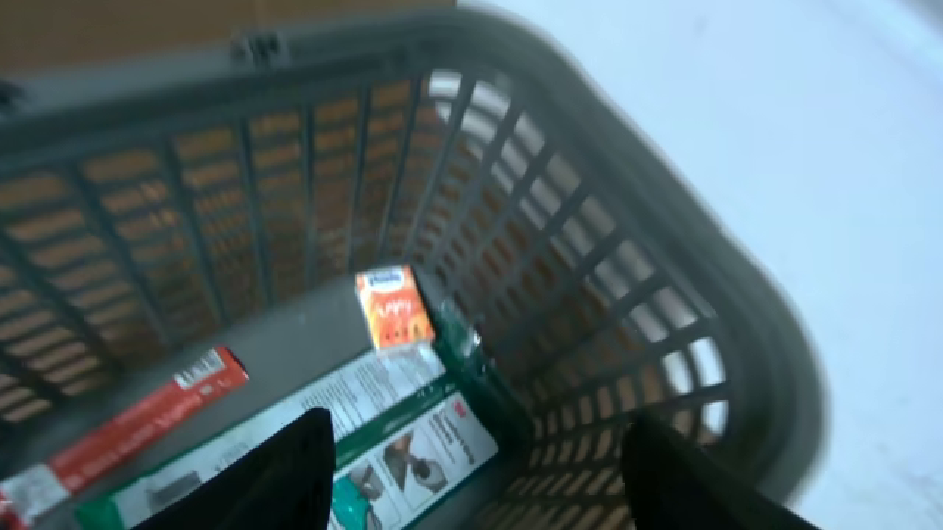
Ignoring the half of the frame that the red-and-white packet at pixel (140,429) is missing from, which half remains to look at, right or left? left
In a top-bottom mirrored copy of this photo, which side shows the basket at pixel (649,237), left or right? right
